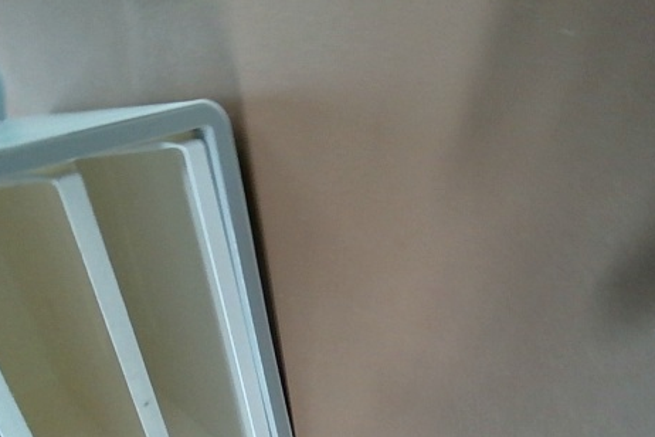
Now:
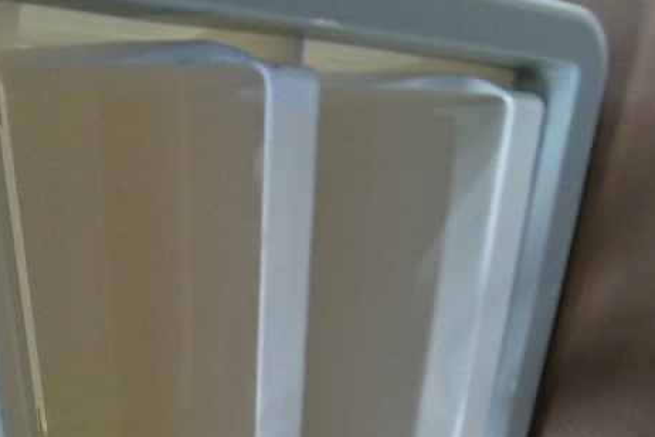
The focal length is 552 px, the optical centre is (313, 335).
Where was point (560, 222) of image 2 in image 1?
[236, 195]
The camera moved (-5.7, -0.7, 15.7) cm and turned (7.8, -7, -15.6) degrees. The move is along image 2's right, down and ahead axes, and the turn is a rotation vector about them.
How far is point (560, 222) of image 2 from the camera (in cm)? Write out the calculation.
Match in image 1: (236, 195)
Lens distortion: small
With the camera's turn undone = (236, 195) rotated by (-7.8, 7, 15.6) degrees = (333, 267)
Parallax in x = 333 - 560 = -227 px
Pixels from centre = 333 - 313 = 20 px
Depth = (focal length · move right - pixels from centre · move ahead) / parallax = (552 · (-5.7) - 20 · 15.7) / (-227) = (-3146.4 - 314) / (-227) = -3460.4 / (-227) = 15.2 cm
